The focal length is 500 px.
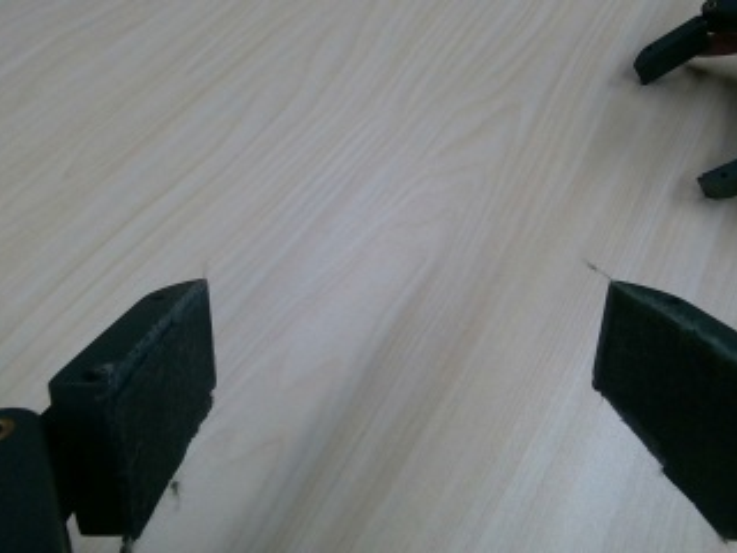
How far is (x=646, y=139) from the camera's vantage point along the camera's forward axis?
30.1cm

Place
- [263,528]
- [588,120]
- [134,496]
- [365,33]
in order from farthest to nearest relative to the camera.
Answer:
[365,33]
[588,120]
[263,528]
[134,496]

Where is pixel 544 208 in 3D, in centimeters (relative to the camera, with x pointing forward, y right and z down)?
(27.3, 9.6, -3.7)

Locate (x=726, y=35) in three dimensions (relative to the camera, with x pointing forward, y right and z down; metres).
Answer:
(0.302, 0.216, -0.146)

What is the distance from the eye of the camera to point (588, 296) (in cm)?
24.8

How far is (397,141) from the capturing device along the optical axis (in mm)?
291

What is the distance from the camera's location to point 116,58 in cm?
31.6

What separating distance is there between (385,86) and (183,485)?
0.816 ft

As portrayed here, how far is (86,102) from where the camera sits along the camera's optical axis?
0.30 metres

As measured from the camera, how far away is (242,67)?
316 mm

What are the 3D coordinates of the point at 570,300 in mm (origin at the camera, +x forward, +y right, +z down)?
(246, 99, 12)

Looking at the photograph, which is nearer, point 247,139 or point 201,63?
point 247,139

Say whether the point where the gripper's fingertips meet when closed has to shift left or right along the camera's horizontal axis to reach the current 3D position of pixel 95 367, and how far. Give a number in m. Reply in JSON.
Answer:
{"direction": "left", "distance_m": 0.045}

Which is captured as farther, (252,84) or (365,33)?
(365,33)

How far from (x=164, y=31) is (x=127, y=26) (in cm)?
2.6

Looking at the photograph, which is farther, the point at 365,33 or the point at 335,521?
the point at 365,33

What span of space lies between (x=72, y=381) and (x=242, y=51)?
1.014 ft

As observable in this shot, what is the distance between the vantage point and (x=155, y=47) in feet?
1.06

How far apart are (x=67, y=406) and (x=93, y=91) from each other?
30.1cm

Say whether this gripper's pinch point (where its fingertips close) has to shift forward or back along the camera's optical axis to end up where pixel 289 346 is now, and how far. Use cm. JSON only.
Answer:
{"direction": "forward", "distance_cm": 11.5}

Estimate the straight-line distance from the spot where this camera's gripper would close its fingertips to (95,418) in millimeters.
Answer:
67

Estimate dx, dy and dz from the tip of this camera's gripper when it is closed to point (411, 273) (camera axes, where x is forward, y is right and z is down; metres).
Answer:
(0.137, 0.013, -0.008)

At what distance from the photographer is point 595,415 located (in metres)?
0.22

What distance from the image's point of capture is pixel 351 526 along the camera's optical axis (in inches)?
7.64

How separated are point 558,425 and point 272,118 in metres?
0.23

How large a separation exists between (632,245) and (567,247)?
35mm

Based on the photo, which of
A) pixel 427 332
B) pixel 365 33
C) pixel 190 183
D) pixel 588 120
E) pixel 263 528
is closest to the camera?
pixel 263 528
